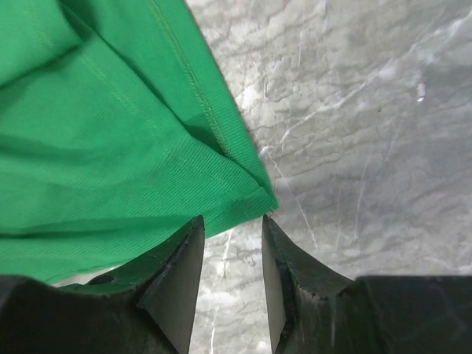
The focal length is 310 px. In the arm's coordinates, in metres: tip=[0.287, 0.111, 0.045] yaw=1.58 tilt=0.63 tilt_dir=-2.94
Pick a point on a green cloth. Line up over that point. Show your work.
Green cloth: pixel (116, 137)
Going straight down, the gripper lands at: (241, 203)
Offset right in the picture ≈ -0.074 m
Offset up in the picture ≈ 0.037 m
Picture right, in the arm's axes = (cos(yaw), sin(yaw)) = (cos(1.58), sin(1.58)) = (-0.009, 1.000)
Picture up, in the arm's axes = (-sin(yaw), cos(yaw)) = (-1.000, -0.009)
Move = offset right × picture right + offset up × picture up = -0.074 × (-0.009, 1.000) + 0.037 × (-1.000, -0.009) = (-0.036, -0.074) m
Goal = tip + move = (0.287, 0.111) + (-0.036, -0.074) = (0.251, 0.037) m
Length of the move = √((-0.036)² + (-0.074)²) = 0.082 m
Lined up before the move (within 0.02 m)? 0.082 ≥ 0.02, so no
